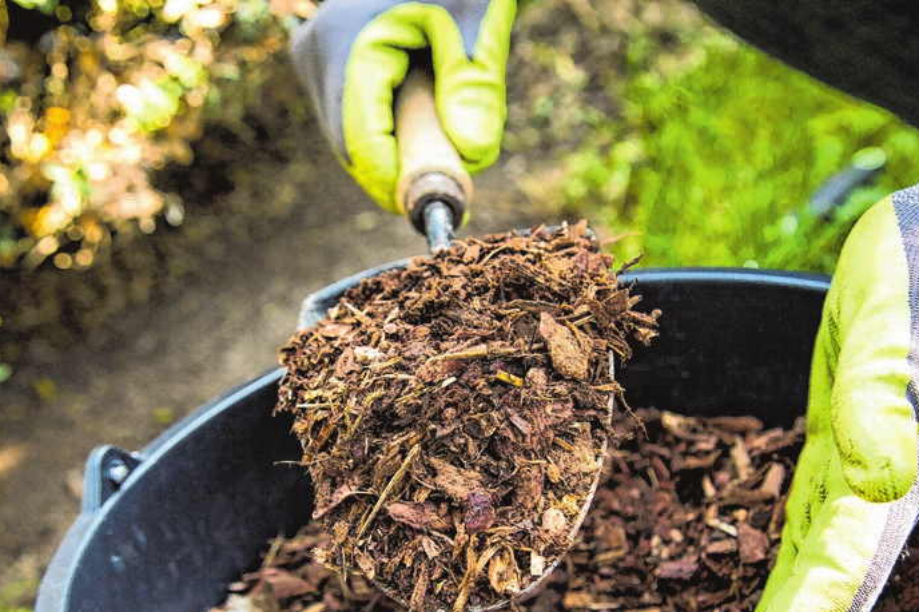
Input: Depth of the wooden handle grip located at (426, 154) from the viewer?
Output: 63.8 centimetres
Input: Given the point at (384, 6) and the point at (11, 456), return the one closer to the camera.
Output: the point at (384, 6)
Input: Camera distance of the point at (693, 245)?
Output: 92.6 centimetres
